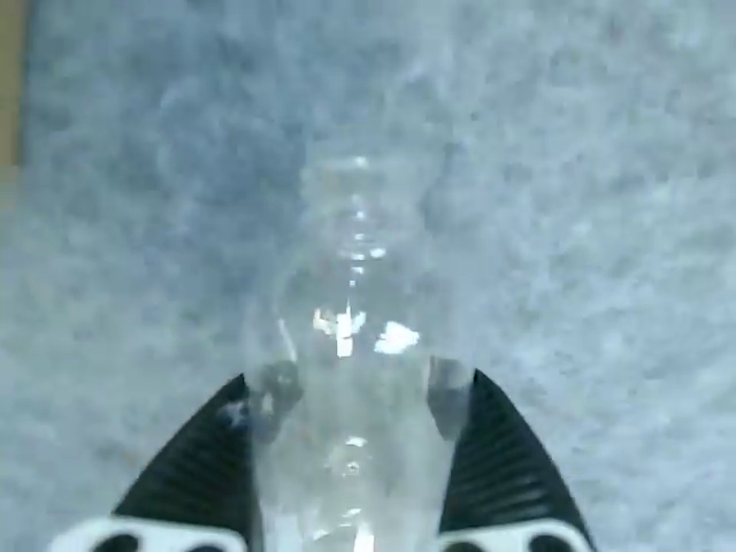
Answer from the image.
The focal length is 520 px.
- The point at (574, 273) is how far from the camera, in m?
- approx. 0.120 m
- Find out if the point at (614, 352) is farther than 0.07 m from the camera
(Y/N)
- Y
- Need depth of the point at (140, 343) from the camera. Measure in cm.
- approx. 13.1 cm
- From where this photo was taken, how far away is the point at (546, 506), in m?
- approx. 0.082 m
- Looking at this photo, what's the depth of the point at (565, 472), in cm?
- approx. 14.5 cm
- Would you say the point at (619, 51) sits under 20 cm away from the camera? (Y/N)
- Y
